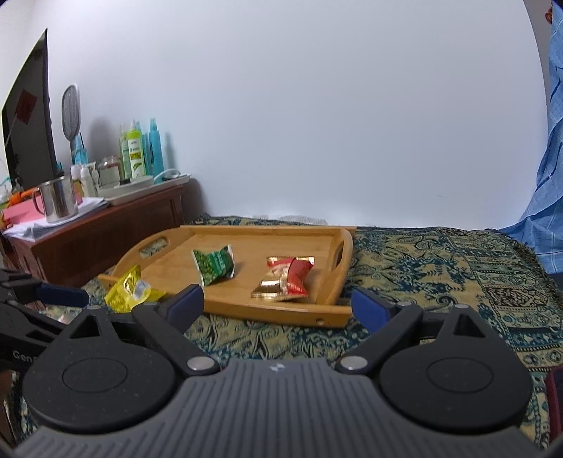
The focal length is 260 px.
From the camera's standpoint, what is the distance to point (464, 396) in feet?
0.119

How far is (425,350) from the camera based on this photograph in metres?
0.056

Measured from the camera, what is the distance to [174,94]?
71.2cm

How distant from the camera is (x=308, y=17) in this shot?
0.499 m

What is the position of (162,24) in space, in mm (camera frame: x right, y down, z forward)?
(-402, -689, 641)

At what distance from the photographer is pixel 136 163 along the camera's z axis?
689 millimetres

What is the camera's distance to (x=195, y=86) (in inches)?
26.64

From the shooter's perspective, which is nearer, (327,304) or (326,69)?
(327,304)

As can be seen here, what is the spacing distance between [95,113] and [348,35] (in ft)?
3.502

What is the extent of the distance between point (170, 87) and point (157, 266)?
605 millimetres

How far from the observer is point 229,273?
358mm

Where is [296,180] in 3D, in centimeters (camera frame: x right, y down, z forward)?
(4.6, -11.2, 66.0)

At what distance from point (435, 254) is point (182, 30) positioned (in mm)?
908

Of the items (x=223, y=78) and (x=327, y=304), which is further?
(x=223, y=78)

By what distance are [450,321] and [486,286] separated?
0.307 metres

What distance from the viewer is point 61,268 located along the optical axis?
0.378 meters

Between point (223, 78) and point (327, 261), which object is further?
point (223, 78)
